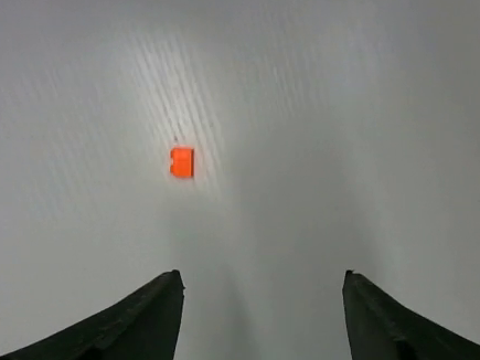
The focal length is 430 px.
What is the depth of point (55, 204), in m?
0.23
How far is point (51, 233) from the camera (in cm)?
23.5
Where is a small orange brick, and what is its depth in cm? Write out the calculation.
Pixel: (182, 156)
Endpoints: (182, 147), (182, 177)
Span in the image = 177 - 147 = 30 px
Real span: about 1.6 cm
Depth = focal length * real span / span in the image = 430 * 1.6 / 30 = 22.9 cm
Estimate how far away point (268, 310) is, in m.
0.26
